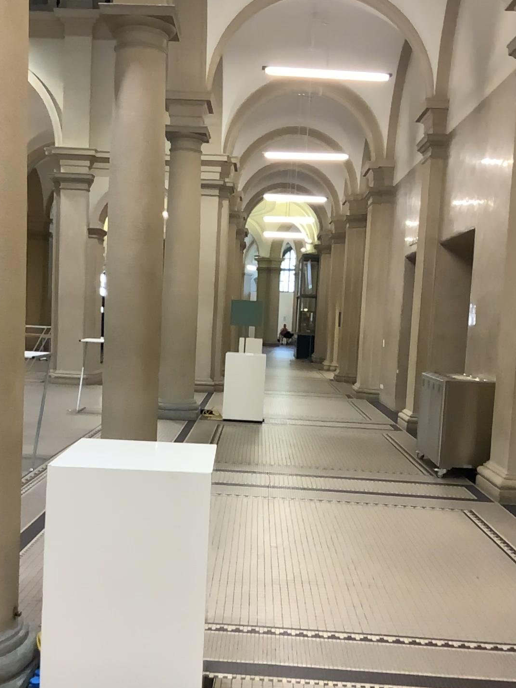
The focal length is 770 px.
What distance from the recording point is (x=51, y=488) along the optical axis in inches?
109

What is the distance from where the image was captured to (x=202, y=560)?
2782mm

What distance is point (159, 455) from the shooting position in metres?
2.87

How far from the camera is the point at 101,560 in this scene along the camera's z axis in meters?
2.77

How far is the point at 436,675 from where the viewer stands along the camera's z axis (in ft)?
11.2

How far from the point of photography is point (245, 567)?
4.68m

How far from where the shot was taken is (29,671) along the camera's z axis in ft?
9.78

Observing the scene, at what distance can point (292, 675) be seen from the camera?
3320 millimetres
